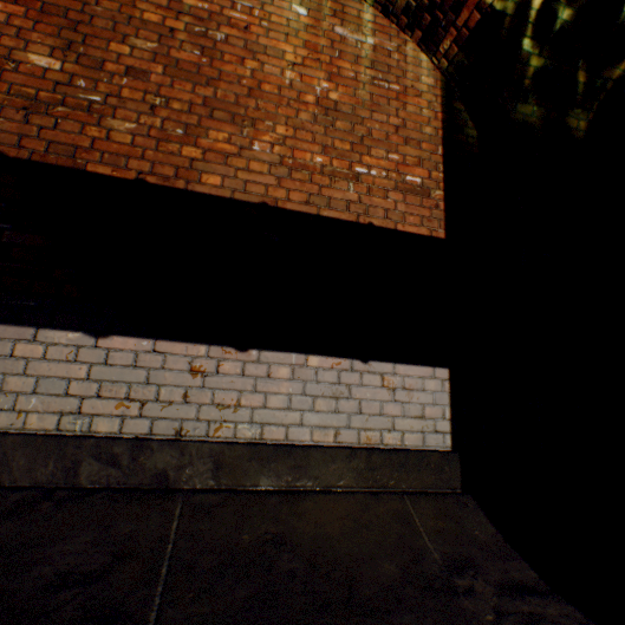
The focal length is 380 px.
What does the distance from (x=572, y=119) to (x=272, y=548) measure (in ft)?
12.7

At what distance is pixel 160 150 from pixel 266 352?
1589 millimetres

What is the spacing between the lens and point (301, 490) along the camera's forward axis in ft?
7.36

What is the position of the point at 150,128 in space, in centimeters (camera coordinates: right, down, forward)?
(-114, -131, 263)

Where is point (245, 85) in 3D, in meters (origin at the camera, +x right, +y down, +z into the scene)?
(-0.53, -1.79, 2.88)

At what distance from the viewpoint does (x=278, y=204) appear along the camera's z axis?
273 centimetres

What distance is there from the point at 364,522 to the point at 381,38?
3874 mm

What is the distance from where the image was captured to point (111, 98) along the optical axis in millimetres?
2611

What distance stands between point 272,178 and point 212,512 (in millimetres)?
2138

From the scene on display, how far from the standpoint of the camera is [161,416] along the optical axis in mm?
2289

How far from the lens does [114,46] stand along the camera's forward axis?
2694mm

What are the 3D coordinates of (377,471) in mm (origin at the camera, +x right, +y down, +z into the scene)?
(407, 976, 2402)

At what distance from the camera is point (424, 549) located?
196cm

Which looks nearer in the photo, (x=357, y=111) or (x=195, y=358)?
(x=195, y=358)

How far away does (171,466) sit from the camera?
2161 mm

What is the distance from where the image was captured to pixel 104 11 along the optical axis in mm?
2735

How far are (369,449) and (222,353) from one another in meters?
1.10

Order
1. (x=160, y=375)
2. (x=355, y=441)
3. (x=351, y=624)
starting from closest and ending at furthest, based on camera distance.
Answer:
1. (x=351, y=624)
2. (x=160, y=375)
3. (x=355, y=441)

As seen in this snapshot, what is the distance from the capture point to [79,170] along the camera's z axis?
246 cm

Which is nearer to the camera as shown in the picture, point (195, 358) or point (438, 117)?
point (195, 358)

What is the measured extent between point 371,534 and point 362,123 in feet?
9.58

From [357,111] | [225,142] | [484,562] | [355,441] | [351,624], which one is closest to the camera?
[351,624]
